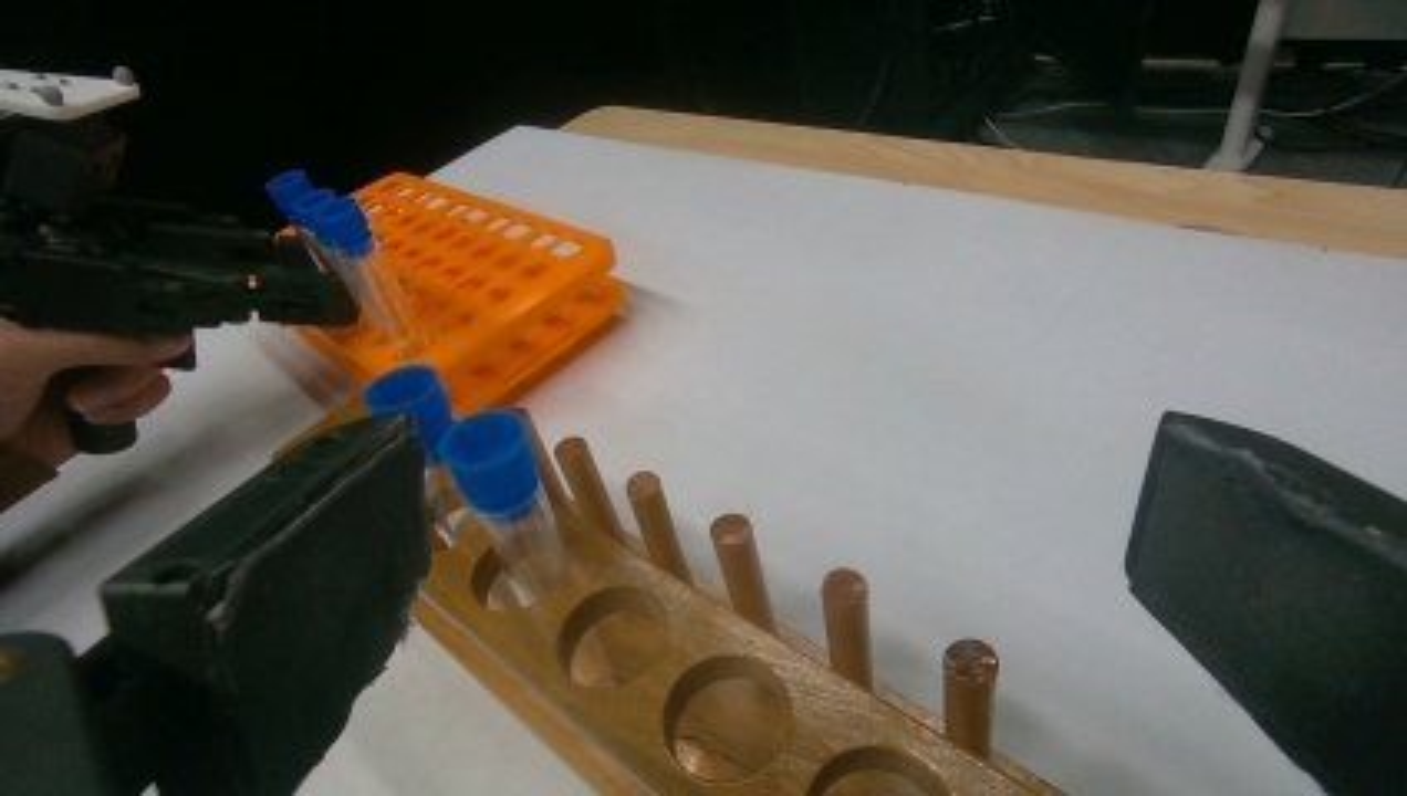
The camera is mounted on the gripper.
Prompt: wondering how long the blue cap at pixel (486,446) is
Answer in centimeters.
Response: ~2.1 cm

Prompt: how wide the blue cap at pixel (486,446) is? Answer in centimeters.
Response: ~1.5 cm

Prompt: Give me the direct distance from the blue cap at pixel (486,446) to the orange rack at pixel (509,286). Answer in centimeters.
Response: ~22.2 cm

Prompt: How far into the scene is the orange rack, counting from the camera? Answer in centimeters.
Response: ~34.6 cm

